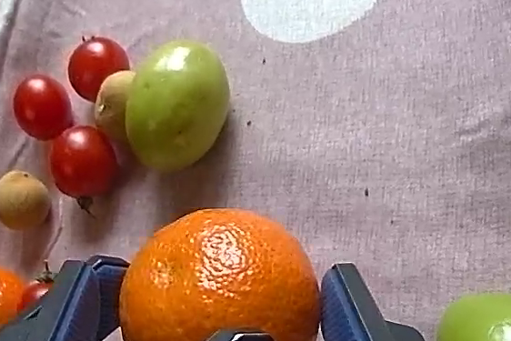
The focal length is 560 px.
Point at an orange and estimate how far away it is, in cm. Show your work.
Pixel: (214, 270)
Edges: (120, 291), (319, 301)
Apparent size = √((319 − 120)² + (301 − 291)²) = 199 px
Actual size ≈ 4.2 cm
Depth = focal length × actual size / apparent size = 560 × 4.2 / 199 = 11.8 cm
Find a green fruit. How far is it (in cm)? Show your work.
Pixel: (178, 102)
Edges: (177, 41), (177, 169)
Apparent size = 169 − 41 = 128 px
Actual size ≈ 4.4 cm
Depth = focal length × actual size / apparent size = 560 × 4.4 / 128 = 19.2 cm
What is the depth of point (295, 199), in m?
0.18
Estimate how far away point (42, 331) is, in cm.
9.0
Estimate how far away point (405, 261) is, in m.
0.15
